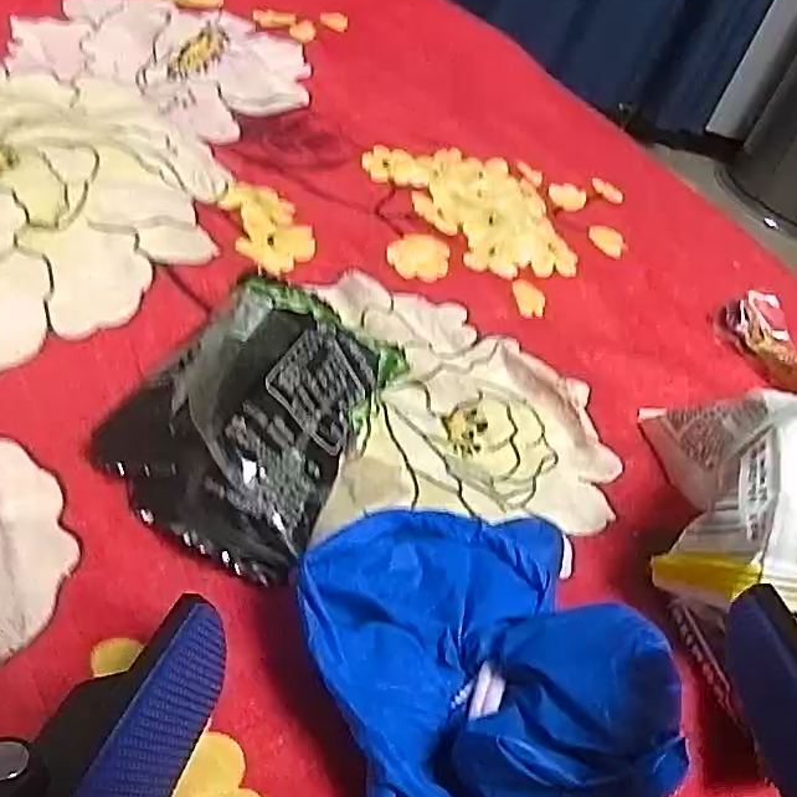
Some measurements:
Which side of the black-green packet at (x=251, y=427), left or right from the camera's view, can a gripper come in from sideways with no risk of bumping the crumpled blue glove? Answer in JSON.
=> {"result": "left"}
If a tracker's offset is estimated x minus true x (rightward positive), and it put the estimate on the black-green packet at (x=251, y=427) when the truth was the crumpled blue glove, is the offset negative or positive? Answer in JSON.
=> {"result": "negative"}
